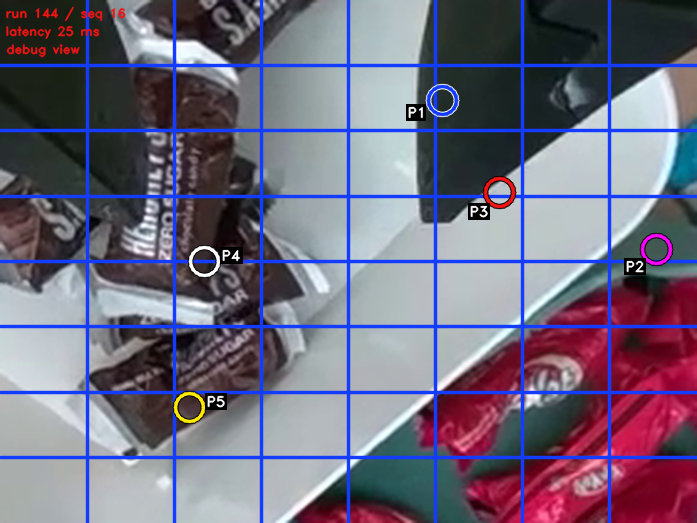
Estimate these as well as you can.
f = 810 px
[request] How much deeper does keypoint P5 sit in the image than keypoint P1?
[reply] Roughly 14.8 centimetres
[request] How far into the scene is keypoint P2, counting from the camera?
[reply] Roughly 18.6 centimetres
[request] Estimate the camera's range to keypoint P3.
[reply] Roughly 20.3 centimetres
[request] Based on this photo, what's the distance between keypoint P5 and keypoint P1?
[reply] Roughly 16.9 centimetres
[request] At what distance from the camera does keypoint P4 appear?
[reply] Roughly 21.2 centimetres
